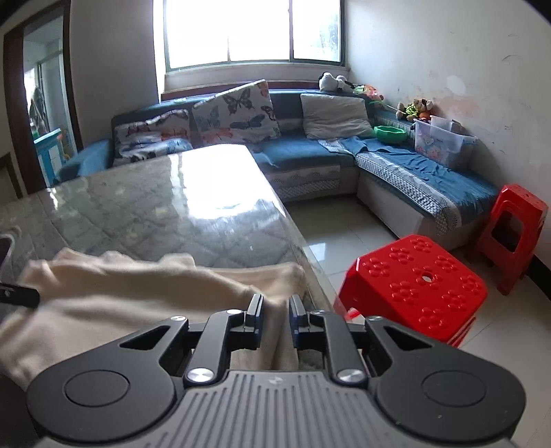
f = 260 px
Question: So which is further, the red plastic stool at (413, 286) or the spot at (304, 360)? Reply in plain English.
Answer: The red plastic stool at (413, 286) sits farther back.

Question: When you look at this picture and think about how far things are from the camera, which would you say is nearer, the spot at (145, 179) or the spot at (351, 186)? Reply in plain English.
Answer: The spot at (145, 179).

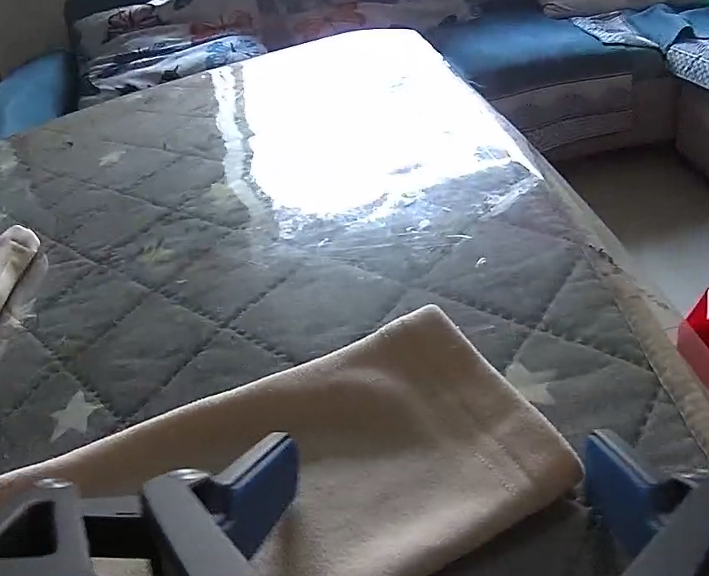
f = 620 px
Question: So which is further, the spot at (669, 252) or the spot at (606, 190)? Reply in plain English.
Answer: The spot at (606, 190) sits farther back.

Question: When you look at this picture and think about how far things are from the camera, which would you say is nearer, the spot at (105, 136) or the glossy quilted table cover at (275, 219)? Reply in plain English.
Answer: The glossy quilted table cover at (275, 219).

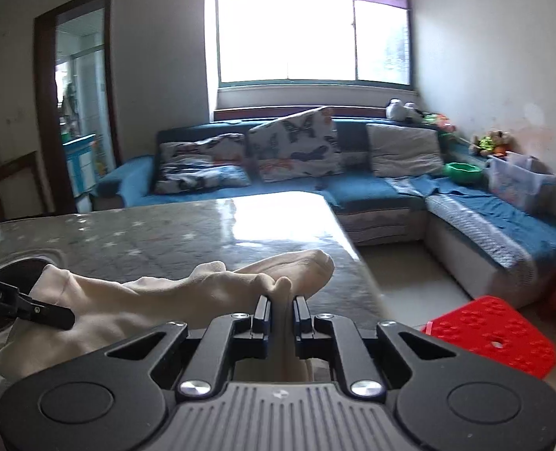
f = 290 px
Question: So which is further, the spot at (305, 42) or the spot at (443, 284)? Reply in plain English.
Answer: The spot at (305, 42) sits farther back.

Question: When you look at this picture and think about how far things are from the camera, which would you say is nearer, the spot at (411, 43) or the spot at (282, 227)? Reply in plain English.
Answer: The spot at (282, 227).

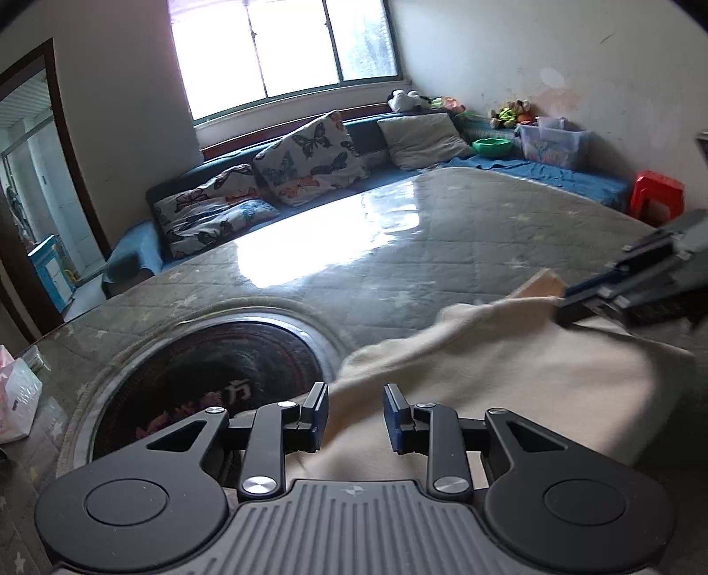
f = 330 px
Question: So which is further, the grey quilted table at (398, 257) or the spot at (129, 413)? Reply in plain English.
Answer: The grey quilted table at (398, 257) sits farther back.

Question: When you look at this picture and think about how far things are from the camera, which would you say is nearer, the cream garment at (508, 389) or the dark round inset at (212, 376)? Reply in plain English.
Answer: The cream garment.

